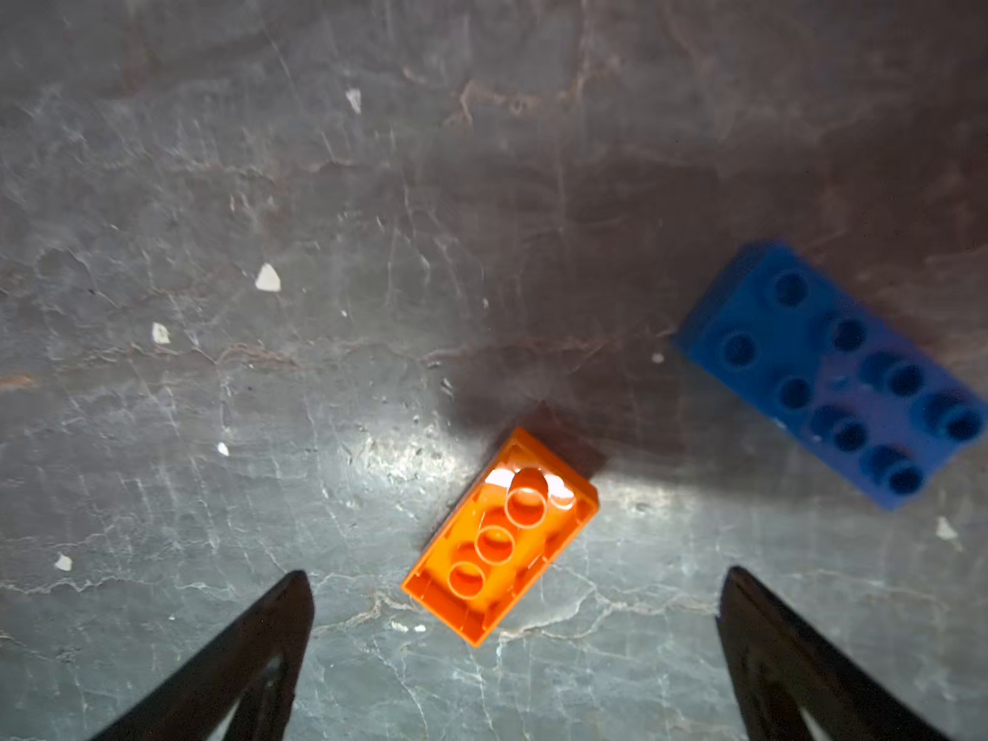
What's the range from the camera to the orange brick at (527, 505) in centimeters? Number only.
13
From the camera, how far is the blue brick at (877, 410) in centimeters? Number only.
10
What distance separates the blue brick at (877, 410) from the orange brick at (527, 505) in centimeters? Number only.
9
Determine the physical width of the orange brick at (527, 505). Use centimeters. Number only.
3
